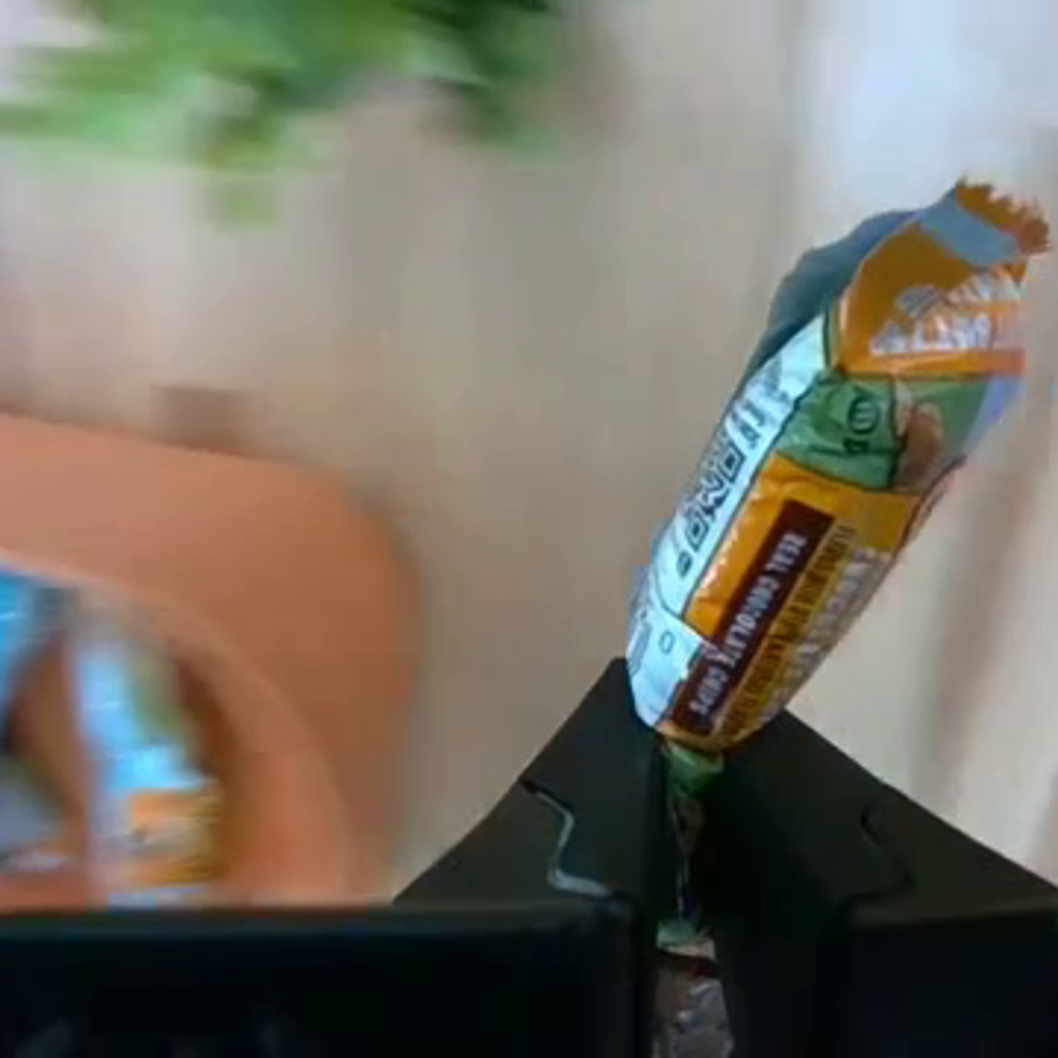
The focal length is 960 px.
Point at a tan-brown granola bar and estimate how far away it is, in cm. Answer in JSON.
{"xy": [833, 483], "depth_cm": 7.1}
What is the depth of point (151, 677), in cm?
27.3
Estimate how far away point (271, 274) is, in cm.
25.0
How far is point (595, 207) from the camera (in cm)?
23.7
